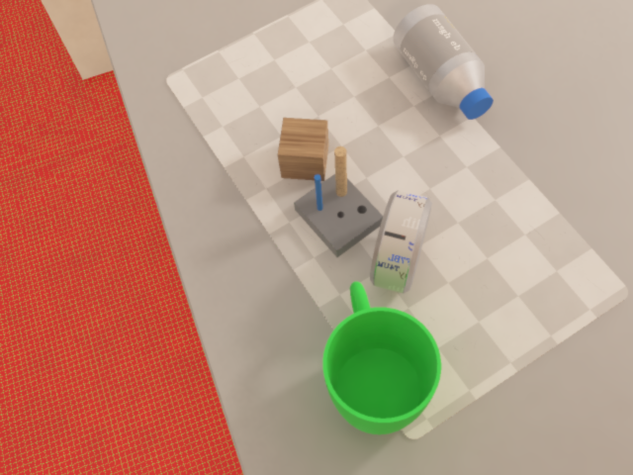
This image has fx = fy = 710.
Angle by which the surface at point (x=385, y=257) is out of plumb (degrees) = 42°
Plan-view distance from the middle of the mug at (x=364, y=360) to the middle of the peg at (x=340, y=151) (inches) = 7.3 inches
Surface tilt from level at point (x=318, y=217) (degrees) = 0°
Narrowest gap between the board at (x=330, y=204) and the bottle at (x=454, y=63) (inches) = 4.8 inches
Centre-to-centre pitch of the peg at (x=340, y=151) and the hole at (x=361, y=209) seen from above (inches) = 1.1 inches
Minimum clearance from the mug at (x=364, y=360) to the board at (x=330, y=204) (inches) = 2.1 inches
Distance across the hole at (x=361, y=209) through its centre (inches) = 0.4 inches
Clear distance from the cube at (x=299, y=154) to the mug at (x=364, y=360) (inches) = 5.1 inches
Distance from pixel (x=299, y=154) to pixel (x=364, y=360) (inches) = 7.7 inches
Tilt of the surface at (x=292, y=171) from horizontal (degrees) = 90°
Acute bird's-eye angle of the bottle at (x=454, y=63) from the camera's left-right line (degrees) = 63°
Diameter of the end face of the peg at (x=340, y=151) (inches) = 0.4 inches
